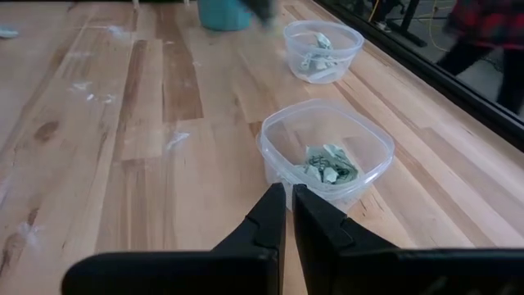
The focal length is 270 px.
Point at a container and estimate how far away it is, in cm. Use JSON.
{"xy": [303, 29], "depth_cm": 37.8}
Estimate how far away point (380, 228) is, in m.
0.204
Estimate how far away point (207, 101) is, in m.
0.315
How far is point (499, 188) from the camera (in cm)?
24.2
